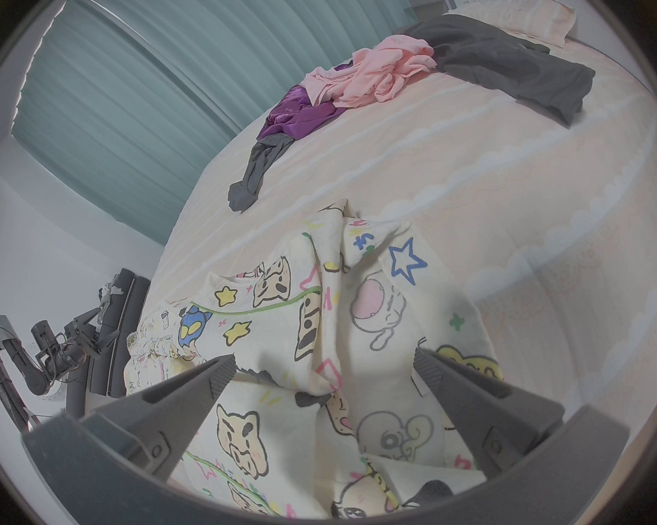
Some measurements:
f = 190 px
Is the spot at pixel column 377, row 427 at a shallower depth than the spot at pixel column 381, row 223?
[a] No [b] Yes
b
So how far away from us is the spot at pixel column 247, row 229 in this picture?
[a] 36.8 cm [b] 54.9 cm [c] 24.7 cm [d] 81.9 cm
c
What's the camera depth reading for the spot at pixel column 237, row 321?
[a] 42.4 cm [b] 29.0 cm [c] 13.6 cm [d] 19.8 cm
c
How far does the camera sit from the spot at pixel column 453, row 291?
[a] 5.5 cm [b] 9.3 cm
b
